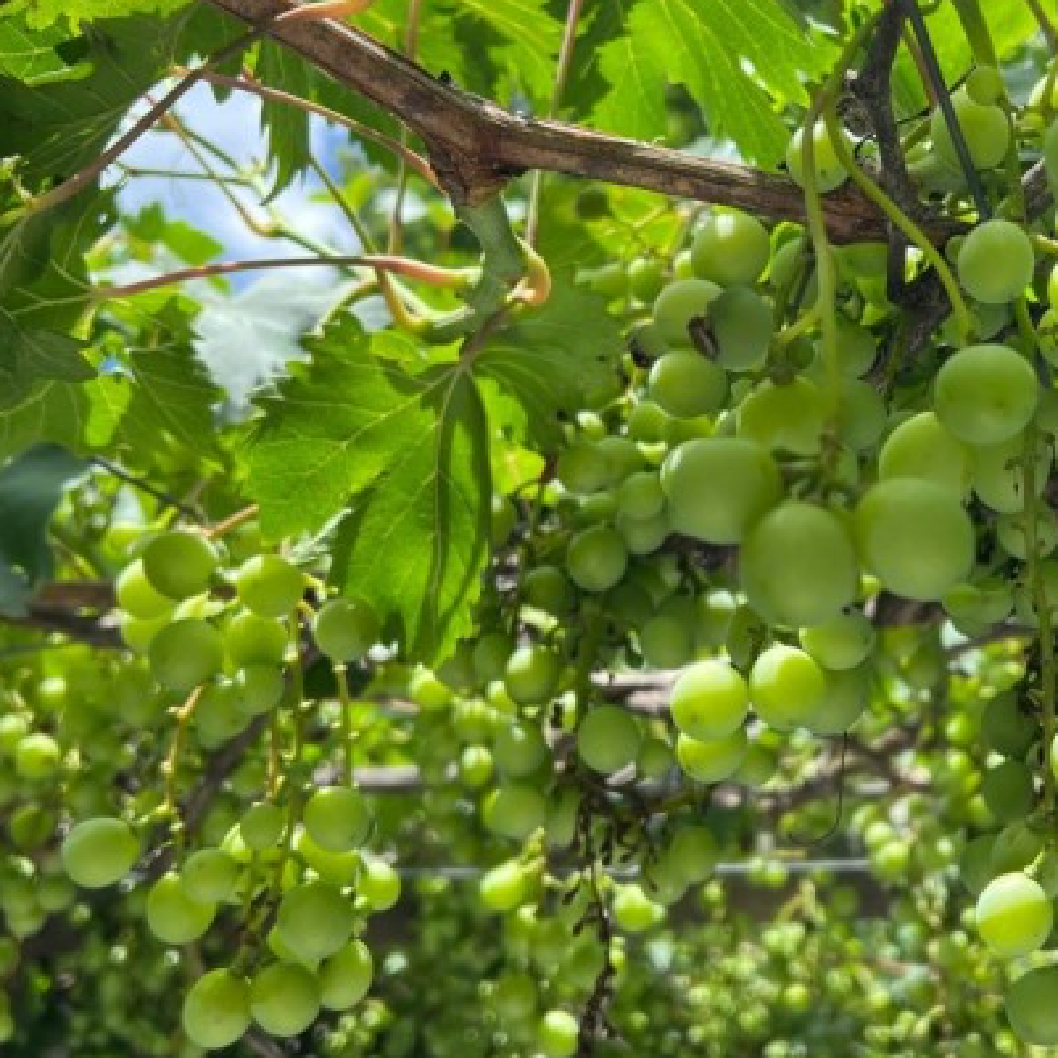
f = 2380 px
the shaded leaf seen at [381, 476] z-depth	0.442 meters.
